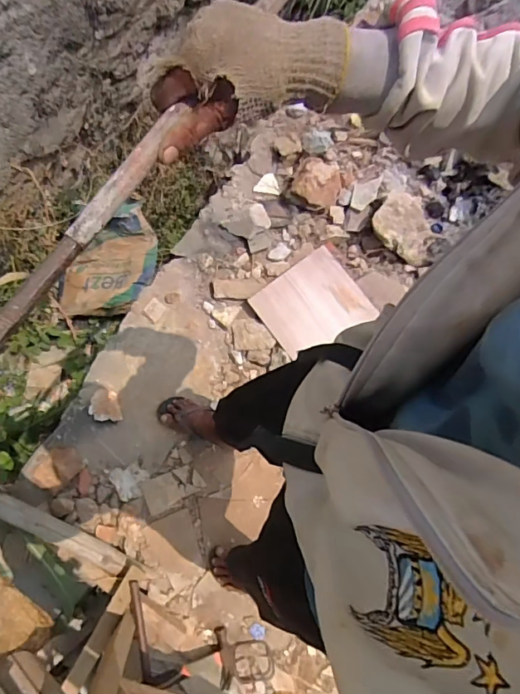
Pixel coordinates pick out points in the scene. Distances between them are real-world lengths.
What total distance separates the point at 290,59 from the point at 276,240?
1.234 m

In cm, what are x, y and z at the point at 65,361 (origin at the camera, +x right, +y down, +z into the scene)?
(-78.7, 5.8, 173.3)

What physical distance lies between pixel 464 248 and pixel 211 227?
1.413 metres

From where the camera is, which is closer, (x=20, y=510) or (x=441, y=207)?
(x=20, y=510)

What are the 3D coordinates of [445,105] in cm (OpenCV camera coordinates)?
(13.7, -19.1, 40.8)

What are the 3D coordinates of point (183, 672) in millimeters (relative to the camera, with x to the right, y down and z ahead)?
(-198, 782, 1112)

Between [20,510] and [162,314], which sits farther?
[162,314]

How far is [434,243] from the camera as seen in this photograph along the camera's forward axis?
1.533 metres

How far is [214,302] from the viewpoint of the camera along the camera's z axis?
1487 mm

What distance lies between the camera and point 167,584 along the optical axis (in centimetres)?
122.6

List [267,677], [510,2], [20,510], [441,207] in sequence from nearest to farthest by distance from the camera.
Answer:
[20,510], [267,677], [441,207], [510,2]

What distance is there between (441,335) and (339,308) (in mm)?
1262

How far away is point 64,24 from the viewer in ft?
4.487

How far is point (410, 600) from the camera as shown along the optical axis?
0.228m

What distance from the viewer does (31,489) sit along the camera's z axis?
3.943 ft

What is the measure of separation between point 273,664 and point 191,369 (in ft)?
2.656

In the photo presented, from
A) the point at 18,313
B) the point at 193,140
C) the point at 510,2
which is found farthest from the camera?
the point at 510,2

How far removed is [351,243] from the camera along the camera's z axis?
1.639m

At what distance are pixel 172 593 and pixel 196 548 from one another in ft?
0.428

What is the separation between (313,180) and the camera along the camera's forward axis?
60.79 inches

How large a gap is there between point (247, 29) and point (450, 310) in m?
0.277

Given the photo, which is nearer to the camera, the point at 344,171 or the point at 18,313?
the point at 18,313

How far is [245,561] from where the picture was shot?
0.827m
